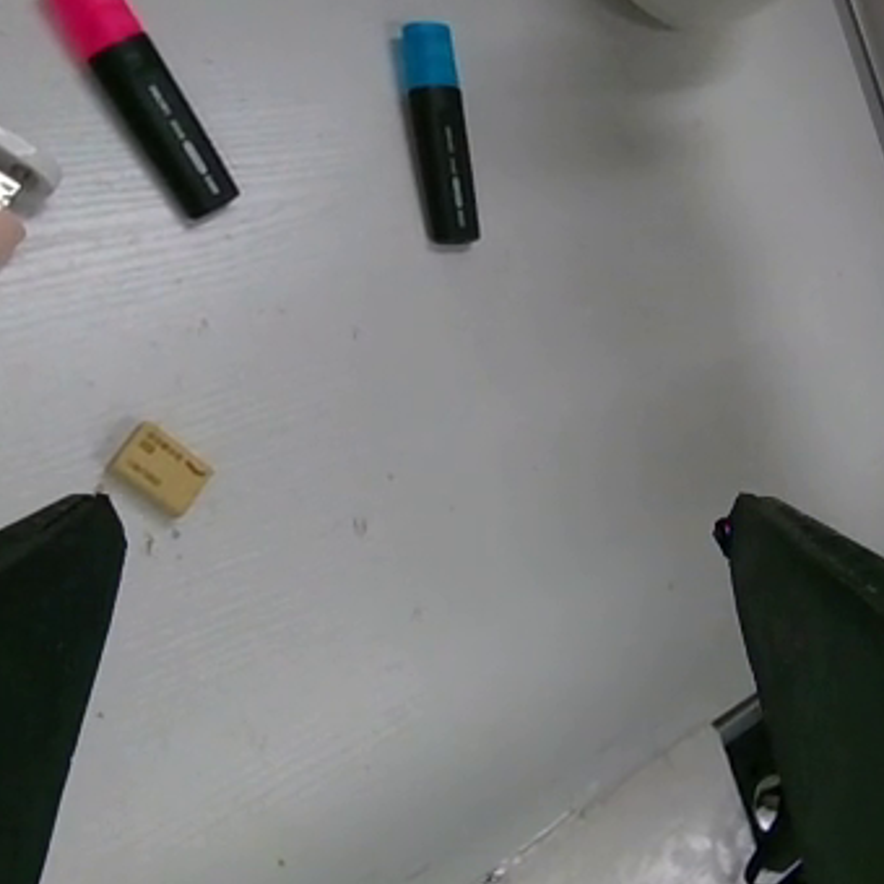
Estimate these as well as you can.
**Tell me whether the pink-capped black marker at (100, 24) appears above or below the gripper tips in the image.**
In the image, the pink-capped black marker at (100, 24) is above the gripper tips.

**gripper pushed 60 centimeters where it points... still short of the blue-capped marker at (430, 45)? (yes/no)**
No.

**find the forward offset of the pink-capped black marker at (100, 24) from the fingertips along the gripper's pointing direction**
Close to 27.9 centimeters.

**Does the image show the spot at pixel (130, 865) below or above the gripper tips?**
The spot at pixel (130, 865) appears below the gripper tips in the image.

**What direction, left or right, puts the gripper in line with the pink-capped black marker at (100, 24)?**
Left, as far as I can tell.

